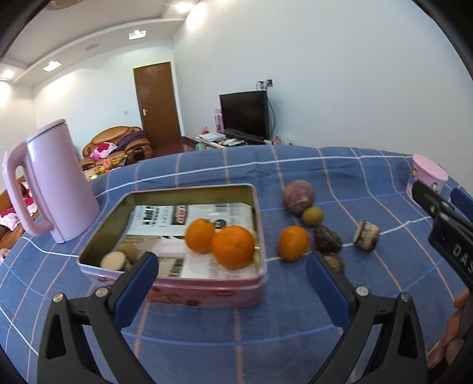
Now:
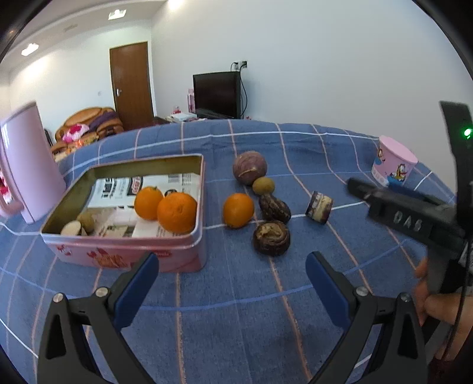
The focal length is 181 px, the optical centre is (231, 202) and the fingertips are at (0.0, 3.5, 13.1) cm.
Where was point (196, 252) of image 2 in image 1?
[258, 290]
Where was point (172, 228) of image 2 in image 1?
[229, 264]
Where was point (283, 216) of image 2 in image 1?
[336, 247]
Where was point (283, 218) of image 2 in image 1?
[335, 249]
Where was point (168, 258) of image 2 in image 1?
[230, 297]
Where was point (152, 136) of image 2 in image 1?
[193, 162]
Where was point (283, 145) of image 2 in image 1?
[326, 171]
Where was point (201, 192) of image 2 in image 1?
[260, 227]
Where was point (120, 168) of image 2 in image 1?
[162, 195]
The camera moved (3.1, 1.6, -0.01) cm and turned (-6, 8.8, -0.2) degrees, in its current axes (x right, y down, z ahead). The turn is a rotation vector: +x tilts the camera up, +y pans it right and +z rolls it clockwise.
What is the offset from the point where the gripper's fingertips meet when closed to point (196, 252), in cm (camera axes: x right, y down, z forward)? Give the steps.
In image 1: (258, 290)
Lens distortion: too large to triangulate
Depth: about 14.1 cm
Right of the camera: about -2.9 cm
Down from the camera: about 4.1 cm
From the fingertips = (right, down, depth) - fingertips = (-2.9, 4.1, 14.1) - (0.0, 3.5, 13.1) = (-2.9, 0.6, 1.0) cm
Between the fingers? maybe
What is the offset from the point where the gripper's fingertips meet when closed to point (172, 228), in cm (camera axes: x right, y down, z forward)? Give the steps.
In image 1: (229, 264)
Lens distortion: too large to triangulate
Depth: about 17.6 cm
Right of the camera: about -6.0 cm
Down from the camera: about 2.7 cm
From the fingertips = (right, down, depth) - fingertips = (-6.0, 2.7, 17.6) - (0.0, 3.5, 13.1) = (-6.0, -0.8, 4.5) cm
Between the fingers? no
